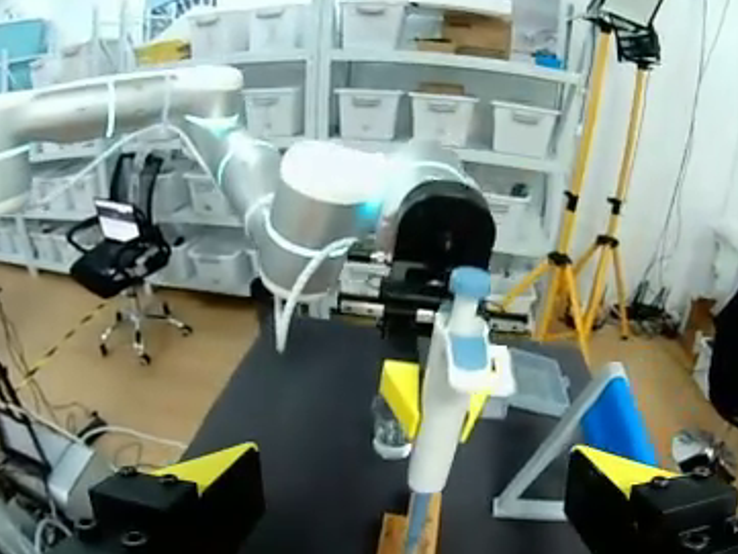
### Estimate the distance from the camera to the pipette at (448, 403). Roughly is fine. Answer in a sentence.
Measured from the camera, the pipette at (448, 403) is 20 cm away.

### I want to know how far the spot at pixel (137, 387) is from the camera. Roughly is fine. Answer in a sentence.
The estimated depth of the spot at pixel (137, 387) from the camera is 178 cm.

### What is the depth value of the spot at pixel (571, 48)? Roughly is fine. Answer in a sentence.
Seen from the camera, the spot at pixel (571, 48) lies at a depth of 188 cm.

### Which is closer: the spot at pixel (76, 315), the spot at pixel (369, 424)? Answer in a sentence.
Depth-wise, of the spot at pixel (76, 315) and the spot at pixel (369, 424), the nearer is the spot at pixel (369, 424).

